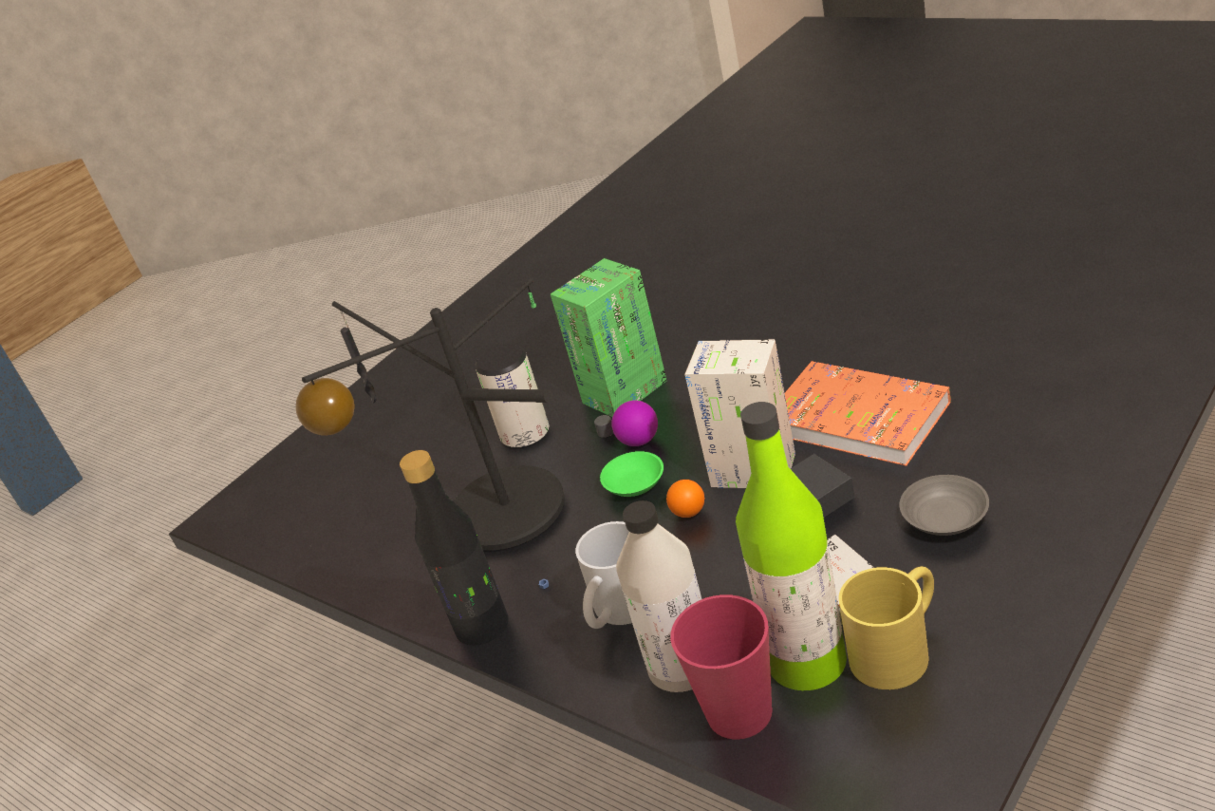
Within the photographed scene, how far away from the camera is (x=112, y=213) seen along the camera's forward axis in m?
3.943

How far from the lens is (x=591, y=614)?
1.221m

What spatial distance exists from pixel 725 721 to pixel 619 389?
552 millimetres

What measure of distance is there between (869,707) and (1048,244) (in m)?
0.824

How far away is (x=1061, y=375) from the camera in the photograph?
1.433 meters

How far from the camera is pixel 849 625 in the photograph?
1102 millimetres

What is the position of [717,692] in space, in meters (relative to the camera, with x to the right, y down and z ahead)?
(0.096, 0.252, 1.071)

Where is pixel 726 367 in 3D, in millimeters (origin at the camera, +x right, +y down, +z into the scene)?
(128, -40, 1312)

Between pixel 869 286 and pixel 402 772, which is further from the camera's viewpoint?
pixel 402 772

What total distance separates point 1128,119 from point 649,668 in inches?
49.73

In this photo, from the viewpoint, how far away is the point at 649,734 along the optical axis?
3.761 ft

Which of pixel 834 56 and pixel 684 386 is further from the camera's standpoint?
pixel 834 56

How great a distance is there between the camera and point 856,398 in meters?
1.449

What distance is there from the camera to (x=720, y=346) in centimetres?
134.9

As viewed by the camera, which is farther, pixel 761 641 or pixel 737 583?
pixel 737 583

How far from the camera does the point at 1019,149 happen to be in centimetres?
189.9

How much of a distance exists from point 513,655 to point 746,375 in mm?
383
